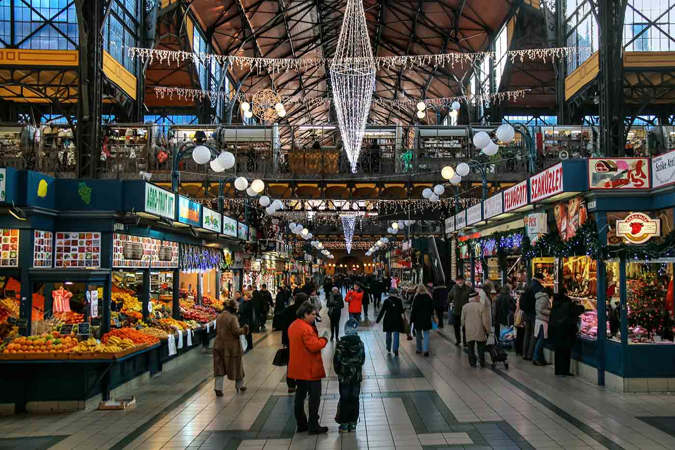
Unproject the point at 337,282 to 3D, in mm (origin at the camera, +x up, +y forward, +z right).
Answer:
(-4061, 43906, -17)

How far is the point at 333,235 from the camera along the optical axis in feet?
142

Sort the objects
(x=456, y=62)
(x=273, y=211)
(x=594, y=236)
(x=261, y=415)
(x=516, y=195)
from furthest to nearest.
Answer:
(x=456, y=62) > (x=273, y=211) > (x=516, y=195) > (x=594, y=236) > (x=261, y=415)

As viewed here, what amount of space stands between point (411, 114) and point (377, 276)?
2166 cm

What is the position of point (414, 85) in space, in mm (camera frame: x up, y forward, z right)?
(8956, 40062, 4957)

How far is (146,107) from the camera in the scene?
3173 centimetres

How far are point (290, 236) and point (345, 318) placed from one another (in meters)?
14.7

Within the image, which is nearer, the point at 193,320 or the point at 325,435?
the point at 325,435

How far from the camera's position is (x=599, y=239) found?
28.7 feet

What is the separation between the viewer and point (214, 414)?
7.41m

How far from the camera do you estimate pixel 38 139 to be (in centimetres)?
2203

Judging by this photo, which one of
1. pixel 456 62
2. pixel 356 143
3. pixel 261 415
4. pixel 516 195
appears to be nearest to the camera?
pixel 261 415

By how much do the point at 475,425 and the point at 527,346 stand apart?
5.37m

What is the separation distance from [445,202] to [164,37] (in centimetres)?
1374

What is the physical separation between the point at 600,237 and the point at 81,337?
7312 millimetres

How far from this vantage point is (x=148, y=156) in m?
21.4

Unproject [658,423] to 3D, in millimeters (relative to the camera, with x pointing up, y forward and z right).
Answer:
(-2096, 6617, 3395)

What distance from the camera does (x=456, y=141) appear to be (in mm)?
24500

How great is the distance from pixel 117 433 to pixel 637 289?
6.99m

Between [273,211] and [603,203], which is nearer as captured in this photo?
[603,203]

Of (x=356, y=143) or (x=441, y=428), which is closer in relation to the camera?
(x=441, y=428)

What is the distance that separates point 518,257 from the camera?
1417 cm

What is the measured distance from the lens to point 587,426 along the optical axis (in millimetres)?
6496
